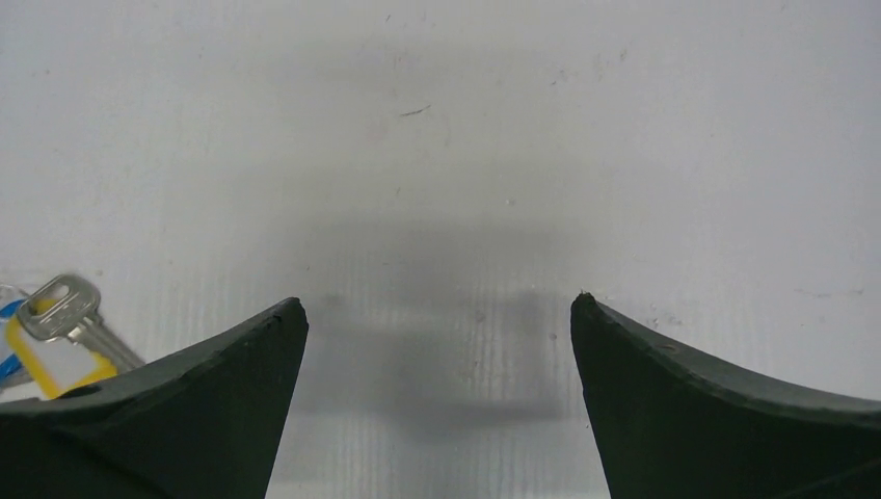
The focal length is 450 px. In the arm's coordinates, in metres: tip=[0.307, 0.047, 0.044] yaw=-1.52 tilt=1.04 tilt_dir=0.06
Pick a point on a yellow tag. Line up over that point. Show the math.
Yellow tag: pixel (62, 366)
Where the gripper would land: (438, 309)
Gap right in the picture ≈ -0.147 m
Gap up in the picture ≈ -0.023 m
Picture right, in the arm's axes = (cos(yaw), sin(yaw)) = (cos(-1.52), sin(-1.52)) = (0.051, -0.999)
Picture up, in the arm's axes = (-sin(yaw), cos(yaw)) = (0.999, 0.051)
Move = gap right · picture right + gap up · picture up = -0.147 · (0.051, -0.999) + (-0.023) · (0.999, 0.051) = (-0.030, 0.146) m
New position = tip + move = (0.307, 0.047) + (-0.030, 0.146) = (0.277, 0.193) m
Length of the move = √((-0.030)² + 0.146²) = 0.149 m
Lined up before moving (within 0.02 m)? 0.149 ≥ 0.02, so no
